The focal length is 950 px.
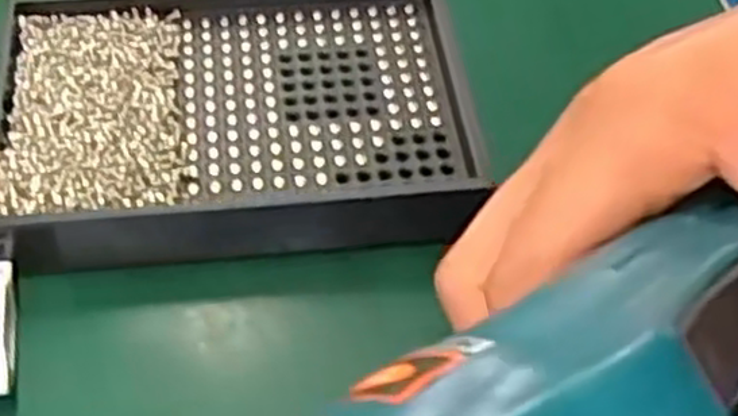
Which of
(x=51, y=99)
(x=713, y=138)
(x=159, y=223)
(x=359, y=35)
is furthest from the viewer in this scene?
(x=359, y=35)

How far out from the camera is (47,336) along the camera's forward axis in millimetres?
237

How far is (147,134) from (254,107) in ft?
0.107

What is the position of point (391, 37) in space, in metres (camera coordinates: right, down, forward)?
(0.007, -0.054, 0.298)

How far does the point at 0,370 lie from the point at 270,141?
0.096 metres

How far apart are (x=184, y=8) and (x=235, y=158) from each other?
0.061 metres

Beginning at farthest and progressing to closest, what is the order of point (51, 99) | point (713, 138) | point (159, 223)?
1. point (51, 99)
2. point (159, 223)
3. point (713, 138)

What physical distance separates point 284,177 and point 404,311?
0.050 m

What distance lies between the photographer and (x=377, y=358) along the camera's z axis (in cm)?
24.3

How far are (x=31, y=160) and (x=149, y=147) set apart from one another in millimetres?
32

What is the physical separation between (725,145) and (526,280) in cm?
4.4

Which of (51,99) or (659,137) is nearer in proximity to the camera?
(659,137)

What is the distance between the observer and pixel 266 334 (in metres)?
0.243

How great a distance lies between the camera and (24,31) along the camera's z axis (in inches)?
11.15

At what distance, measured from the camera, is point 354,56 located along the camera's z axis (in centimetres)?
29.2

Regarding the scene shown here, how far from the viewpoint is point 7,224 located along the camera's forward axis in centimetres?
23.5

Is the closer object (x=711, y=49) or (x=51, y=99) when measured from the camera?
(x=711, y=49)

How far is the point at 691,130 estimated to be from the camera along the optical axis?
0.588 feet

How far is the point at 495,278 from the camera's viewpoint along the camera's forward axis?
18.8 cm

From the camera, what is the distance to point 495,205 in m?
0.216

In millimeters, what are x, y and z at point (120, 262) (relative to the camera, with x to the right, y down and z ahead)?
(-68, 15, 255)

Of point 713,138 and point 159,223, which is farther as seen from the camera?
point 159,223

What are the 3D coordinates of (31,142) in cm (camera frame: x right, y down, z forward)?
(-9.5, -1.8, 26.0)
